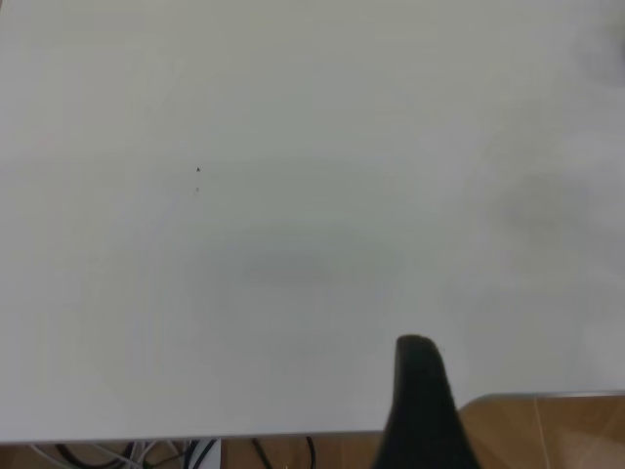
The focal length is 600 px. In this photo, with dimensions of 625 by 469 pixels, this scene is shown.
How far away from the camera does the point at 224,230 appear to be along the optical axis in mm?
521

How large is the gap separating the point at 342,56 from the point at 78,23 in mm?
271

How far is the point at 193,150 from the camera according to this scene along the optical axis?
0.555 m

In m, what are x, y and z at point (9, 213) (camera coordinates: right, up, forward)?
(-0.268, 0.024, 0.524)

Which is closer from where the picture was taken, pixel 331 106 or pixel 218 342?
pixel 218 342

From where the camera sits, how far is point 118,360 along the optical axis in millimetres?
471

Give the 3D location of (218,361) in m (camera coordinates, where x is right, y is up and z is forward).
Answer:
(-0.079, -0.094, 0.471)

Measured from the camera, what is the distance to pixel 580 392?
1.532 ft

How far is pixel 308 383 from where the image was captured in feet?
1.525

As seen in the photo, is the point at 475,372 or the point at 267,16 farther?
the point at 267,16

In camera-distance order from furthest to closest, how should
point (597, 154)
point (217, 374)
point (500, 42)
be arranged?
point (500, 42) > point (597, 154) > point (217, 374)

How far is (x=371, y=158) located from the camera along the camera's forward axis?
554 millimetres

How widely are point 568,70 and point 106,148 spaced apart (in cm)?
45.4

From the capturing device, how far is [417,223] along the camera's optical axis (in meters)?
0.526

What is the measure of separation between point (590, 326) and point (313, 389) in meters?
0.229

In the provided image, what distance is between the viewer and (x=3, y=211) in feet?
1.721

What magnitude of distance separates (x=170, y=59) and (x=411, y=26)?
248 millimetres

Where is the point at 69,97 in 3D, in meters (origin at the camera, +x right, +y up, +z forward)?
(-0.239, 0.138, 0.578)

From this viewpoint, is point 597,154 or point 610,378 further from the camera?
point 597,154

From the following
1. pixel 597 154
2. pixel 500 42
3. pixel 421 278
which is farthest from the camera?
pixel 500 42

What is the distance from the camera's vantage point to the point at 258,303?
492mm

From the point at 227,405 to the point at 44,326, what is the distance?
0.528 ft

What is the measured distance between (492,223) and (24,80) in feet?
1.518
